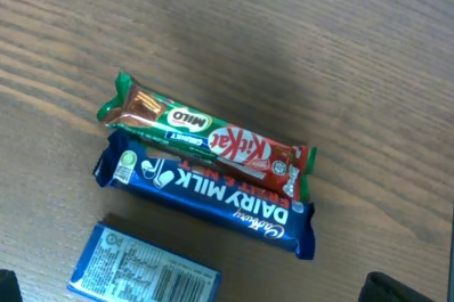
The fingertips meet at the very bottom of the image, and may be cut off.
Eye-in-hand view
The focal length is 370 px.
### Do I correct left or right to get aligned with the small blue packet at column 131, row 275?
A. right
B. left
B

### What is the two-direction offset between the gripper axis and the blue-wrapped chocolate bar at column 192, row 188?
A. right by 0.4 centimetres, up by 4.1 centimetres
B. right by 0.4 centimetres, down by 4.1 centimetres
B

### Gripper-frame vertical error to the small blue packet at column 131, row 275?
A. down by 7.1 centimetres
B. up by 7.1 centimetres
A

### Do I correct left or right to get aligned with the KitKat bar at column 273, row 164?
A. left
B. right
B

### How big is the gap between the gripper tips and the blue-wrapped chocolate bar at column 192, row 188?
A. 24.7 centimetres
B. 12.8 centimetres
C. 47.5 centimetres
B

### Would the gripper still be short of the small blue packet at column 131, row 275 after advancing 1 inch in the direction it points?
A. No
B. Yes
B

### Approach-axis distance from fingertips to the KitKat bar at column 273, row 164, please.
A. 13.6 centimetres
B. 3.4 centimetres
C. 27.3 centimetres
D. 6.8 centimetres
A

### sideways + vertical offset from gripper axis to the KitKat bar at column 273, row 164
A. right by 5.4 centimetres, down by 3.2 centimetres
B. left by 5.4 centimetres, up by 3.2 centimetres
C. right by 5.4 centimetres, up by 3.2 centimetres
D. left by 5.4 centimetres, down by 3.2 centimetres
A

